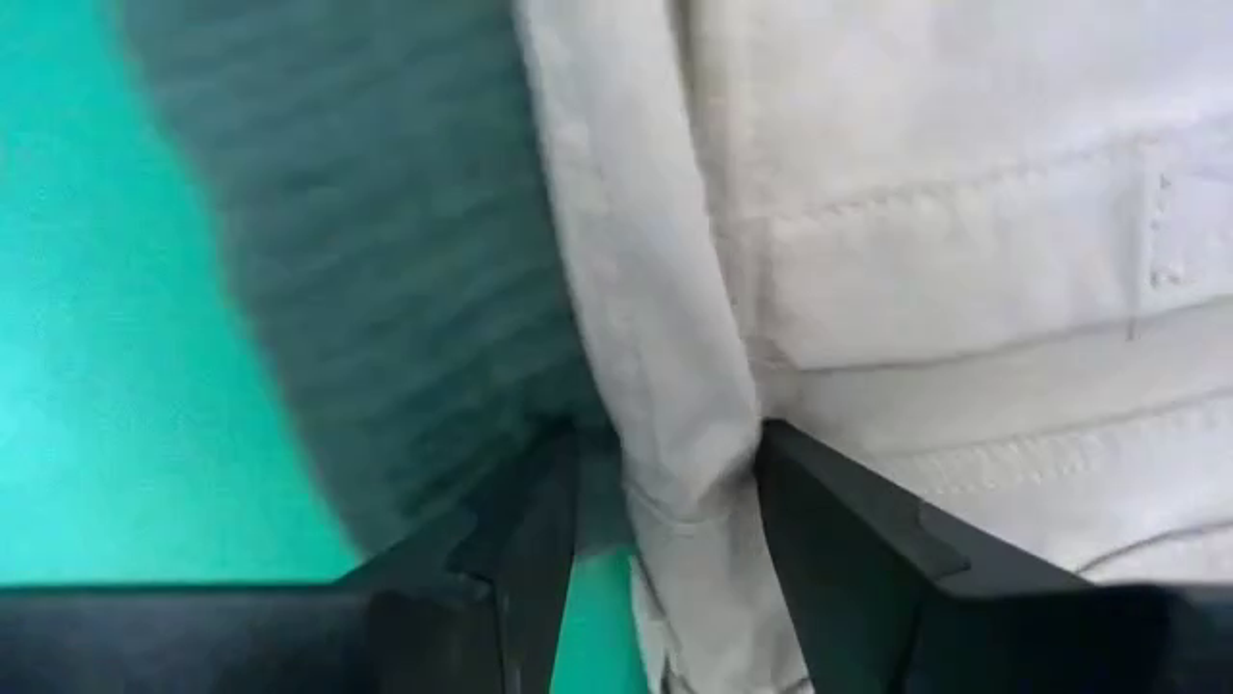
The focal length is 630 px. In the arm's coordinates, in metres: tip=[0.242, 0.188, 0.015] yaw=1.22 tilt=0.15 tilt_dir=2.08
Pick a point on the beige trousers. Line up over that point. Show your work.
Beige trousers: pixel (673, 434)
Going straight down, the gripper lands at: (674, 452)
Gap right in the picture ≈ -0.001 m
Gap up in the picture ≈ 0.007 m
Picture right, in the arm's axes = (cos(yaw), sin(yaw)) = (cos(1.22), sin(1.22)) = (0.344, 0.939)
Picture up, in the arm's axes = (-sin(yaw), cos(yaw)) = (-0.939, 0.344)
Move = gap right · picture right + gap up · picture up = -0.001 · (0.344, 0.939) + 0.007 · (-0.939, 0.344) = (-0.007, 0.001) m
Target = tip + move = (0.242, 0.188) + (-0.007, 0.001) = (0.235, 0.189) m
Length of the move = √((-0.007)² + 0.001²) = 0.007 m
Already lined up (within 0.02 m)? 0.007 < 0.02, so yes
